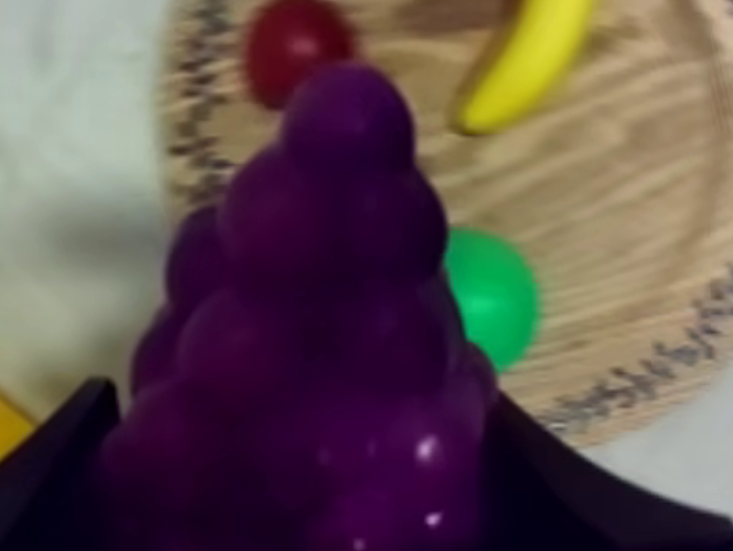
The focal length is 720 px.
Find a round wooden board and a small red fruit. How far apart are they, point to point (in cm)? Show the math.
Round wooden board: at (639, 183), depth ≈ 30.8 cm
Small red fruit: at (300, 38), depth ≈ 28.6 cm
Offset in the image plane ≈ 17.2 cm
Depth offset = 30.8 − 28.6 = 2.2 cm
Distance = √(offset in the image plane² + depth offset²) = √(17.2² + 2.2²) = 17.3 cm
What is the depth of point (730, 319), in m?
0.30
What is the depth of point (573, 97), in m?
0.31
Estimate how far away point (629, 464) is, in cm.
32.6
